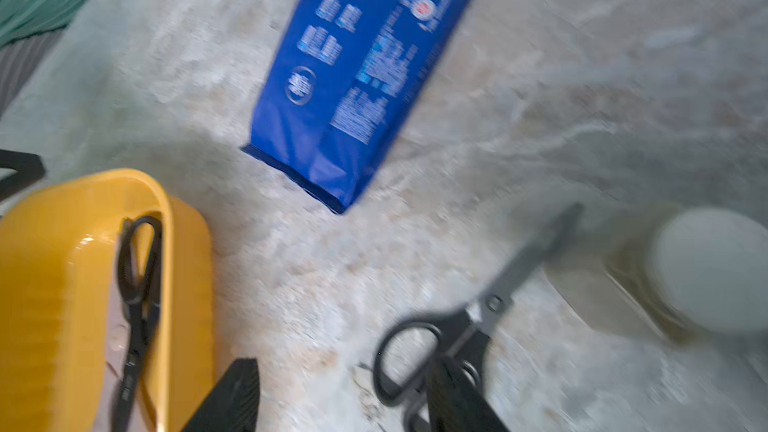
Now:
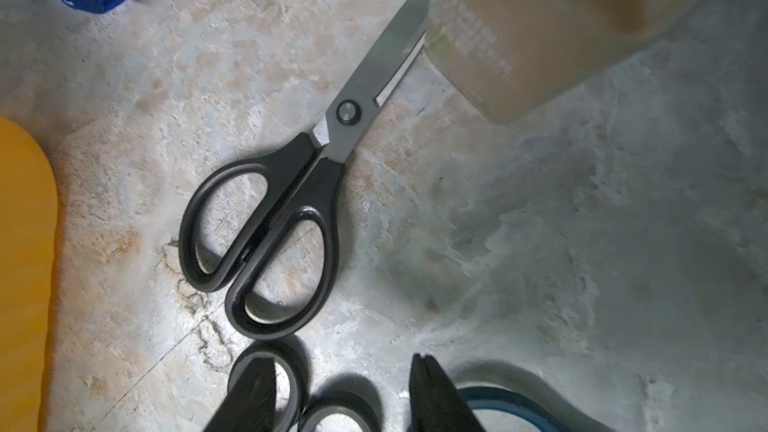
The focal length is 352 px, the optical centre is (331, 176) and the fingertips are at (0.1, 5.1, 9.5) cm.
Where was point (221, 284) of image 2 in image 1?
[397, 404]
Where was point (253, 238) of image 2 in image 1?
[424, 376]
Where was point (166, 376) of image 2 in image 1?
out of view
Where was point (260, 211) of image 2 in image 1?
[431, 359]
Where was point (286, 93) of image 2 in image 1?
[448, 279]
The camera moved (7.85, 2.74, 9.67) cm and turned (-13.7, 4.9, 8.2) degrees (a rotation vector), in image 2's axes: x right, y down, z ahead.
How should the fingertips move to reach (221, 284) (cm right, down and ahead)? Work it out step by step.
Match in image 1: (397, 404)
Lens distortion: small
Without the rotation = (397, 404) rotated by (13.7, -4.9, -8.2) degrees = (383, 289)
Parallax in x = 383 - 221 = 162 px
Pixels from centre = 383 - 331 = 52 px
Depth = (focal length * move right - pixels from centre * move ahead) / parallax = (352 * 7.85 - 52 * 9.67) / 162 = (2763.2 - 502.84) / 162 = 2260.36 / 162 = 14.0 cm
Right of the camera ~ -4.4 cm
Down from the camera ~ 4.0 cm
From the fingertips = (right, down, depth) - fingertips = (-4.4, 4.0, 14.0) - (0.1, 5.1, 9.5) = (-4.5, -1.1, 4.5) cm
Between the fingers? no
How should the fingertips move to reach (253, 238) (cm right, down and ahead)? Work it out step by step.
Match in image 1: (424, 376)
Lens distortion: small
Without the rotation = (424, 376) rotated by (13.7, -4.9, -8.2) degrees = (404, 263)
Parallax in x = 404 - 253 = 151 px
Pixels from centre = 404 - 331 = 73 px
Depth = (focal length * move right - pixels from centre * move ahead) / parallax = (352 * 7.85 - 73 * 9.67) / 151 = (2763.2 - 705.91) / 151 = 2057.29 / 151 = 13.6 cm
Right of the camera ~ -3.0 cm
Down from the camera ~ 2.2 cm
From the fingertips = (right, down, depth) - fingertips = (-3.0, 2.2, 13.6) - (0.1, 5.1, 9.5) = (-3.1, -2.9, 4.1) cm
Between the fingers? no
